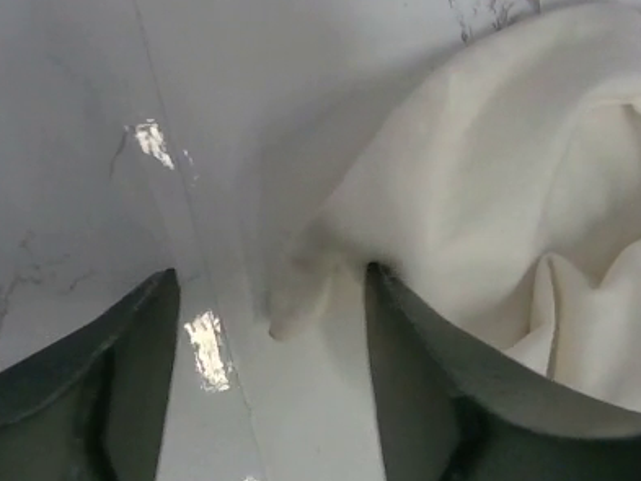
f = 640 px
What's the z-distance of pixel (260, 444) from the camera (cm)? about 17.7 cm
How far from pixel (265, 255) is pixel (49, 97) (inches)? about 2.5 in
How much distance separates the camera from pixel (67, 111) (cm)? about 13.0 cm
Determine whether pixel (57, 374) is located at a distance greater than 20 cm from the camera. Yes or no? no
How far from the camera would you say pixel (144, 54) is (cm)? about 13.4 cm
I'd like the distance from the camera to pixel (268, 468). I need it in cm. about 18.0 cm
